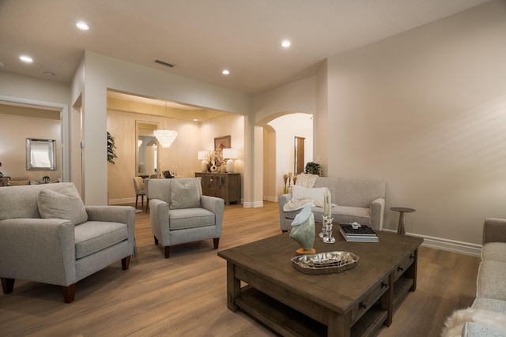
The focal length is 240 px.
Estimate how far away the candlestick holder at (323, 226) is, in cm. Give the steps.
Endpoints: (326, 215), (321, 238)
Real size ~ 19.9 cm
Apparent size = sqrt((326 - 321)**2 + (238 - 215)**2) = 24 px
Depth = focal length * real size / apparent size = 240 * 19.9 / 24 = 199.0 cm
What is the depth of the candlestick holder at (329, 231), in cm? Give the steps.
Endpoints: (326, 216), (329, 243)
Real size ~ 22.8 cm
Apparent size = sqrt((329 - 326)**2 + (243 - 216)**2) = 27 px
Depth = focal length * real size / apparent size = 240 * 22.8 / 27 = 202.7 cm
